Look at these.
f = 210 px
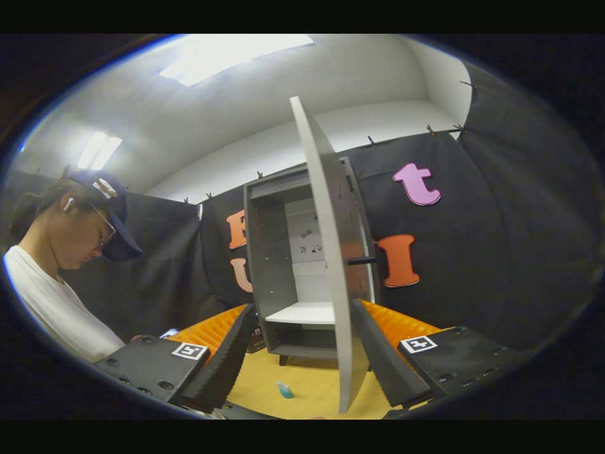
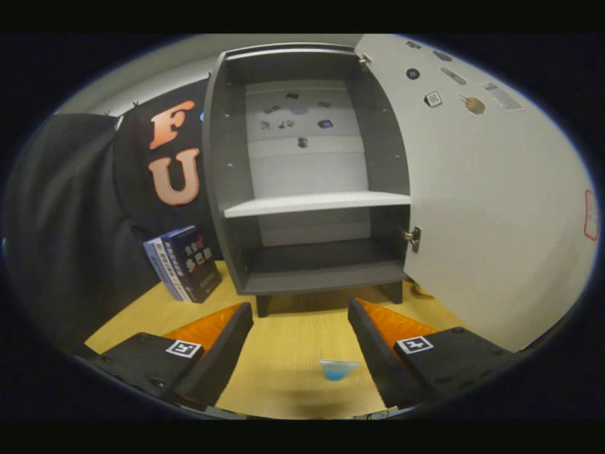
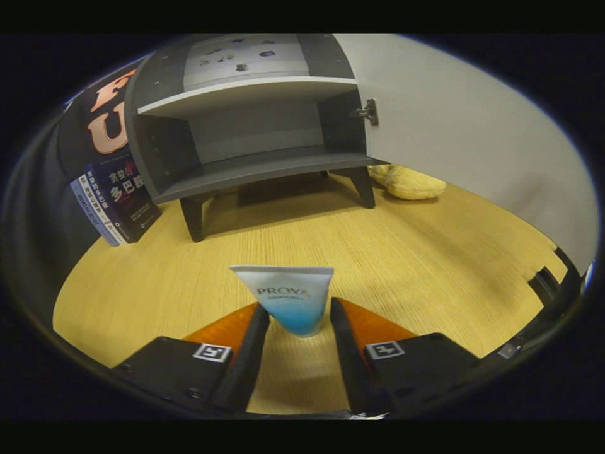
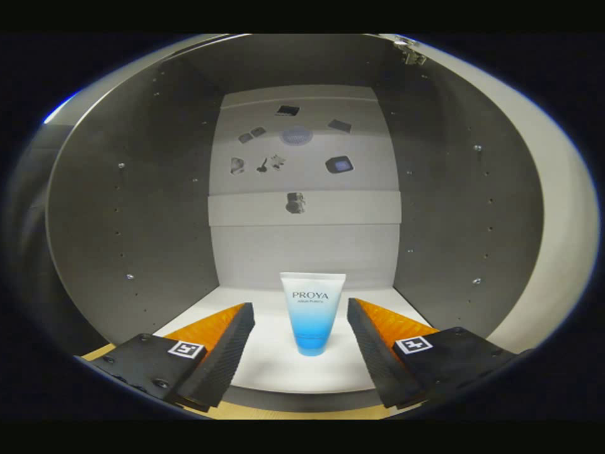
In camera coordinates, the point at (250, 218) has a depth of 43.7 centimetres.
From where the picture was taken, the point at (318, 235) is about 43.4 centimetres away.
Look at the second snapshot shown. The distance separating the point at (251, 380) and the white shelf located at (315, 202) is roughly 44.0 centimetres.
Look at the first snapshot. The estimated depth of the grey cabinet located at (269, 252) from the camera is 79.3 centimetres.
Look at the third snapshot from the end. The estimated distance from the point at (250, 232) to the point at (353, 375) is 50.7 centimetres.
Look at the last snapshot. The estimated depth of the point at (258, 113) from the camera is 42.3 centimetres.
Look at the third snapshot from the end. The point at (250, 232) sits 60.1 centimetres from the camera.
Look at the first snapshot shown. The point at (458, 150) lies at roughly 81.9 centimetres from the camera.
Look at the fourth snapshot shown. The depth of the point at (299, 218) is 43.3 centimetres.
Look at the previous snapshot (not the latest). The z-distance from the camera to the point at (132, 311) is 22.1 centimetres.
